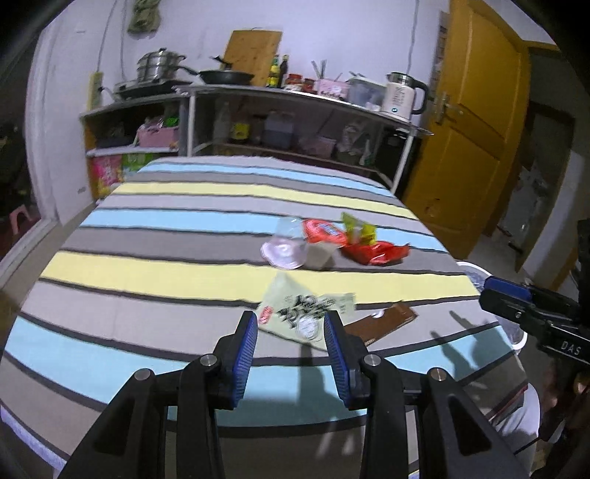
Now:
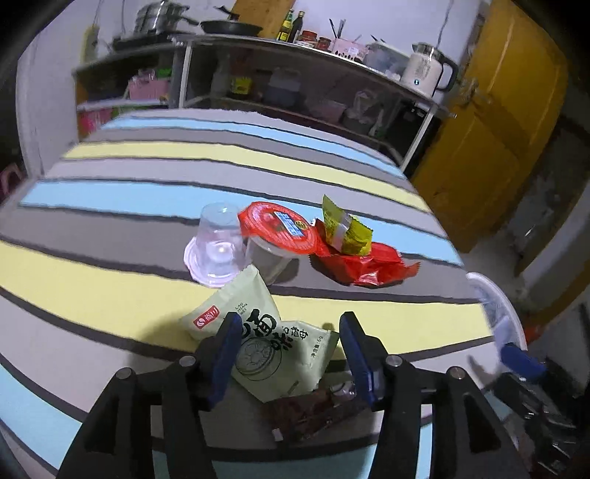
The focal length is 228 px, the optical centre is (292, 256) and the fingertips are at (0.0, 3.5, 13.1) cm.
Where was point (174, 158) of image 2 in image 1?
[222, 194]
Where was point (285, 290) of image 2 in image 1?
[329, 268]
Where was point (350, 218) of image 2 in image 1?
[362, 223]
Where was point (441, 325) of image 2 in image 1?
[435, 287]
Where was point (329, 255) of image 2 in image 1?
[353, 246]
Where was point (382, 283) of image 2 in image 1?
[388, 260]
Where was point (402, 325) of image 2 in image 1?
[406, 286]
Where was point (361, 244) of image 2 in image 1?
[371, 237]
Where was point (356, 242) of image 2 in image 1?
[368, 236]
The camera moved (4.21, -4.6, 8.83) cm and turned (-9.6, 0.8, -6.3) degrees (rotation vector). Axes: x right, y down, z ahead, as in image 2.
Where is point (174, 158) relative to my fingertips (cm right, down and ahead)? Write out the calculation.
In image 1: (222, 194)
Lens distortion: too large to triangulate
Estimated depth: about 22.1 cm
Right of the camera: about -13.8 cm
Down from the camera: about -11.5 cm
From the fingertips = (right, down, depth) - fingertips = (-13.8, -11.5, 22.1) - (0.0, 3.5, 13.1) = (-13.8, -15.0, 9.0) cm
Between the fingers? no
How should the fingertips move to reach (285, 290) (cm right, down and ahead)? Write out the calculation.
In image 1: (329, 268)
Lens distortion: small
Without the rotation = (329, 268) rotated by (9.6, -0.8, 6.3) degrees = (326, 234)
Disparity in y = 234 - 290 = -56 px
Pixels from centre = 234 - 256 = -22 px
Depth = (focal length * move down - pixels from centre * move ahead) / disparity = (228 * (-4.6) - (-22) * 8.83) / (-56) = (-1048.8 - (-194.26)) / (-56) = -854.54 / (-56) = 15.3 cm
Right of the camera = (x - centre x) * depth / focal length = (285 - 292) * 15.3 / 228 = -0.5 cm
Down from the camera = (y - centre y) * depth / focal length = (290 - 256) * 15.3 / 228 = 2.3 cm
From the fingertips = (right, down, depth) - fingertips = (-0.5, 2.3, 15.3) - (0.0, 3.5, 13.1) = (-0.5, -1.2, 2.2) cm
Between the fingers? no
